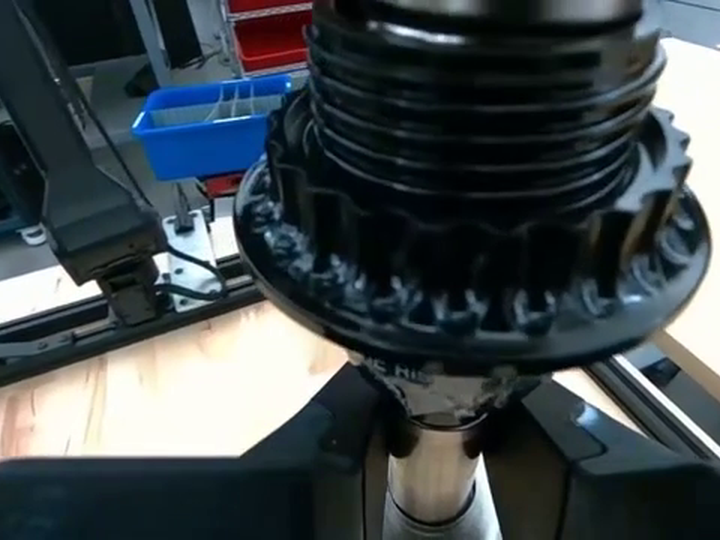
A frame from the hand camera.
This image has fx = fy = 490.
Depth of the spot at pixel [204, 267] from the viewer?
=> 57.3 cm.
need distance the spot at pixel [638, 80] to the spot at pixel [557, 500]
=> 5.2 cm.
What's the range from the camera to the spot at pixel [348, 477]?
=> 5.0 cm.
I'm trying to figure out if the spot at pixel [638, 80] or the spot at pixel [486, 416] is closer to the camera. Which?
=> The spot at pixel [638, 80].
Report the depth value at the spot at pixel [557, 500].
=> 6.1 cm.
